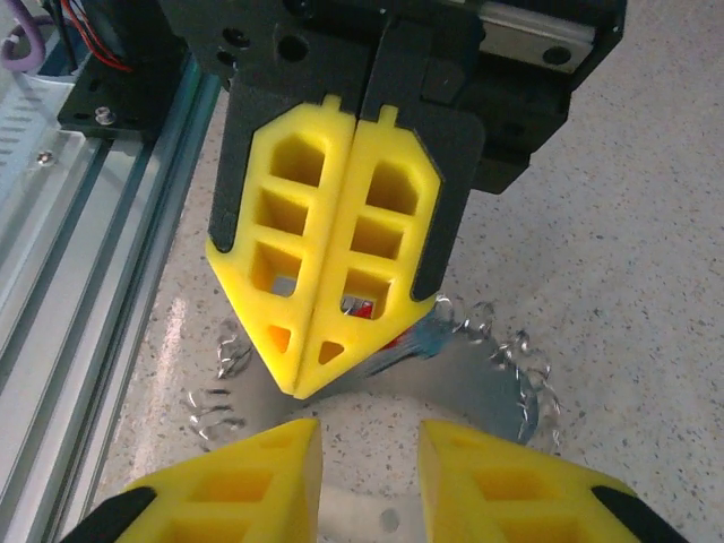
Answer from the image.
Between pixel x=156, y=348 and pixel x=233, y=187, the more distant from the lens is pixel x=156, y=348.
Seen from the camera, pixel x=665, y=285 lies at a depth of 30.6 cm.
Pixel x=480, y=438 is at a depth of 8.0 cm.
